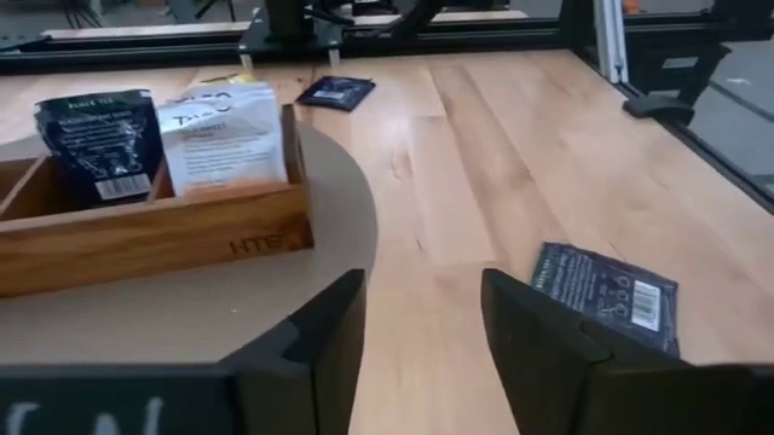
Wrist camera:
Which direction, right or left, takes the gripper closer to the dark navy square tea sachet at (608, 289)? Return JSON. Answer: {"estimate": "right"}
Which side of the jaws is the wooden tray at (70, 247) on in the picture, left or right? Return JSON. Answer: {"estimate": "left"}
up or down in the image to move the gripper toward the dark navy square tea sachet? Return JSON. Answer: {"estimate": "down"}
